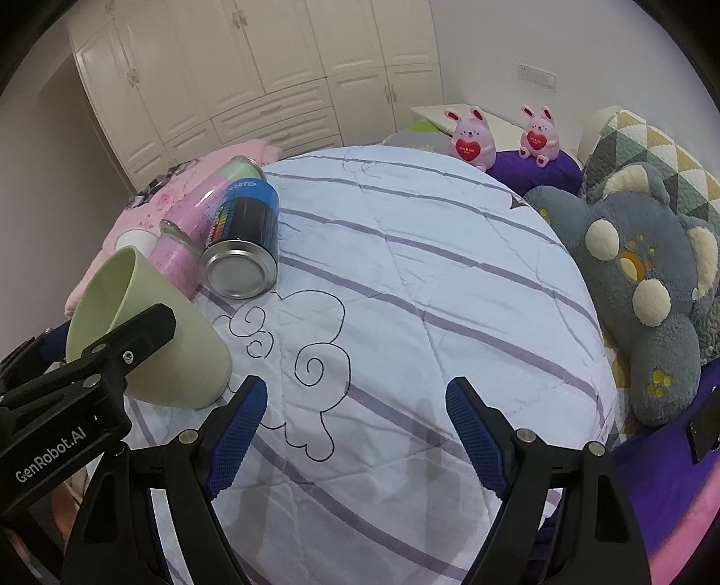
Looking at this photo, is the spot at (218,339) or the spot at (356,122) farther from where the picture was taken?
The spot at (356,122).
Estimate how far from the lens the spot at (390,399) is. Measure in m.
0.147 meters.
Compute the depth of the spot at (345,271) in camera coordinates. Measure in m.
0.214 meters.
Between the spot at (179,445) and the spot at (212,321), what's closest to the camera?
The spot at (179,445).
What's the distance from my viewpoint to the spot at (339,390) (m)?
0.156 meters.
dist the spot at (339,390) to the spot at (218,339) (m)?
0.087 meters.
